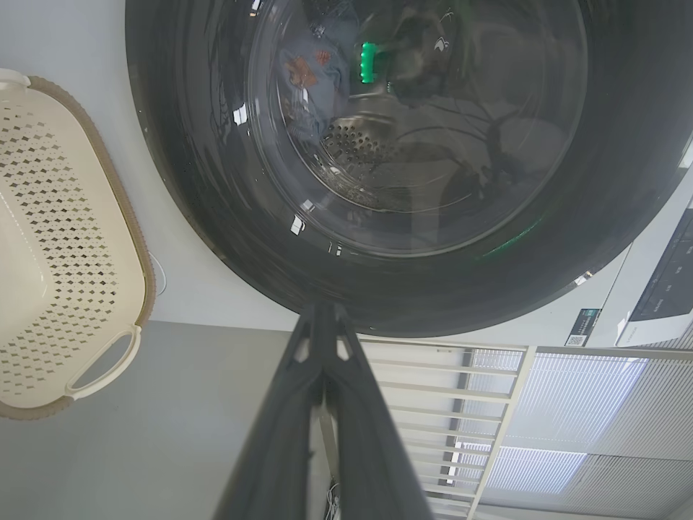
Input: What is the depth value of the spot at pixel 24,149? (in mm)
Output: 347
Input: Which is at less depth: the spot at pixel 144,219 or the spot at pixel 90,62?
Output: spot at pixel 90,62
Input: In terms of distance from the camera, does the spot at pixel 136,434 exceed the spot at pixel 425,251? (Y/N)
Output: Y
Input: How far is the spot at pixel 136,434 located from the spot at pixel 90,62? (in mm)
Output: 562
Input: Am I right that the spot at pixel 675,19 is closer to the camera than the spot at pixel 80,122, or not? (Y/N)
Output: Y
